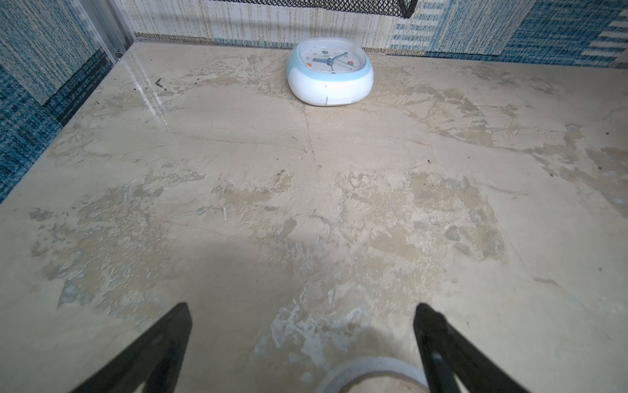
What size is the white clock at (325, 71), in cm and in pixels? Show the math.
True span ≈ 10.1 cm
Edges: (286, 73), (372, 69)
Span in pixels = √((372 - 286)² + (73 - 69)²) = 86 px
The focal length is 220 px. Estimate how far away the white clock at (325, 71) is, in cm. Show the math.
Distance from the camera = focal length · true span / span in pixels = 220 · 10.1 / 86 = 25.8 cm
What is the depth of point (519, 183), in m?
0.22
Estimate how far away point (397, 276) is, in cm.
16.7
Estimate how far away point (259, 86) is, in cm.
28.5
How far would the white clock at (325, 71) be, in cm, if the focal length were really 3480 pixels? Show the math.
Distance from the camera = focal length · true span / span in pixels = 3480 · 10.1 / 86 = 408.7 cm
